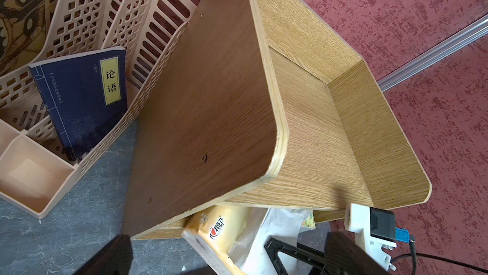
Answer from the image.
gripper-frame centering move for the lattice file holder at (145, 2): left: 14.7 centimetres, then up: 10.8 centimetres
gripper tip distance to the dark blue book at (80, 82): 35.3 centimetres
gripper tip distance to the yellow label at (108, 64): 35.9 centimetres
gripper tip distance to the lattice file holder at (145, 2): 39.6 centimetres
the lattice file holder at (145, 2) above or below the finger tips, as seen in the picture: above
